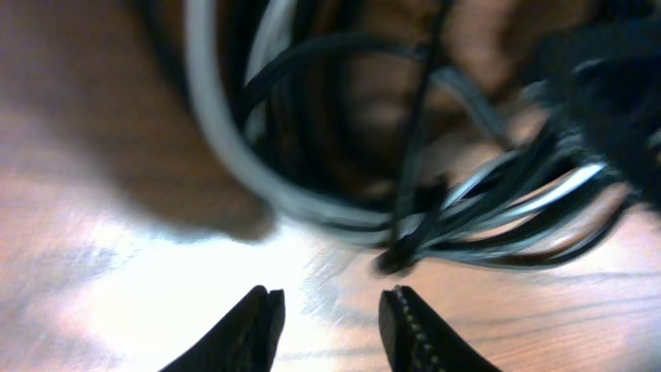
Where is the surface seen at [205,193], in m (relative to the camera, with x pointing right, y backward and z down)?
(-0.038, -0.100, 0.002)

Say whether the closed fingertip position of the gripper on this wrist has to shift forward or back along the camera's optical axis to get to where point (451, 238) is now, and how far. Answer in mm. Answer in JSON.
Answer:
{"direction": "forward", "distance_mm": 18}

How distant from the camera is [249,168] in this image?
0.331ft

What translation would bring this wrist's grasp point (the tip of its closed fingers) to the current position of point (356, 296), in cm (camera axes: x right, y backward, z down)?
(1.1, -3.9, 1.0)

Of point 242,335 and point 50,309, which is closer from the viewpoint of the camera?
point 242,335

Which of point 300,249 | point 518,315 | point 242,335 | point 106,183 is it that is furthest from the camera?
point 518,315

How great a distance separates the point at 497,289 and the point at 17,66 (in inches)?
7.38

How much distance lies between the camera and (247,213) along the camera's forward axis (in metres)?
0.11

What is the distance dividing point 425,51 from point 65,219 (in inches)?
4.49

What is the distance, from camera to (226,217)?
0.10m

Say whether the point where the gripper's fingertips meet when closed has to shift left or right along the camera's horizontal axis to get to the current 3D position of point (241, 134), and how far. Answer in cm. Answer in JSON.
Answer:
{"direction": "left", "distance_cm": 2.5}

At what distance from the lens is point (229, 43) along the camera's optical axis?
86 millimetres

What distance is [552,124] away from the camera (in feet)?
0.29

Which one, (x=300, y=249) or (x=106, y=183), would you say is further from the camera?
(x=300, y=249)

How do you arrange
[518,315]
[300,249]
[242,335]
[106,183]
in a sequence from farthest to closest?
[518,315]
[300,249]
[106,183]
[242,335]

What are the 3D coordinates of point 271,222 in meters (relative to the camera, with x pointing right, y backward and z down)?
(-0.020, -0.110, 0.012)

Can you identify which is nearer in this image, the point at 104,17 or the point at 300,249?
the point at 104,17

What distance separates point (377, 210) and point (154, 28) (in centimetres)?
8.3

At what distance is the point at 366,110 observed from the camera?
10.4 cm

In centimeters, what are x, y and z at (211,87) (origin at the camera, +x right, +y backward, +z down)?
(-3.2, -8.9, -2.6)

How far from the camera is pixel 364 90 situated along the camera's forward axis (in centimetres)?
10.1

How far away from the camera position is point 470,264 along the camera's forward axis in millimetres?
145

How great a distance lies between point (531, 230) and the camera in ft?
0.35

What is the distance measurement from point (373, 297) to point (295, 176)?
6.4cm

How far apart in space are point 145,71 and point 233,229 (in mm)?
51

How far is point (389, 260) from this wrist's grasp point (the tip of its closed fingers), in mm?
36

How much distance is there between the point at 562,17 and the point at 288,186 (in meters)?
0.11
